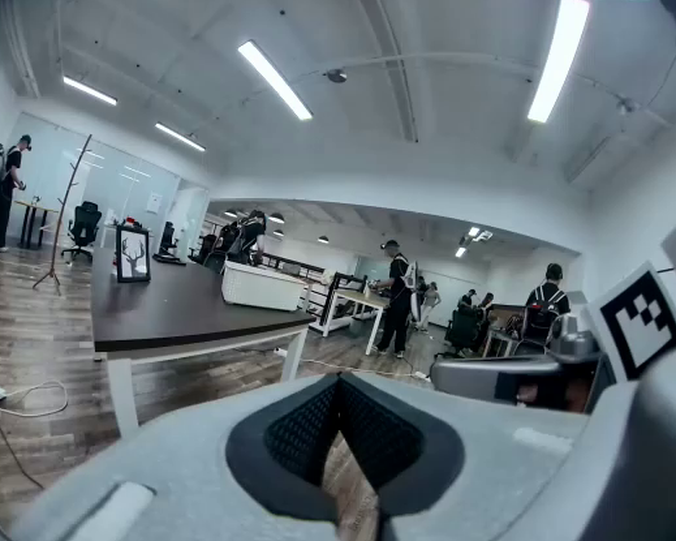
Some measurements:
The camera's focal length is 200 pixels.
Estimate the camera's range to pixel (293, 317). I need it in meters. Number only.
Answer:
0.81
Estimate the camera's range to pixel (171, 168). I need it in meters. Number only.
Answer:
3.68
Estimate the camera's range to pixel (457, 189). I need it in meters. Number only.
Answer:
2.49
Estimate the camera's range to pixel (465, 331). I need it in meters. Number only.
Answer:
3.31
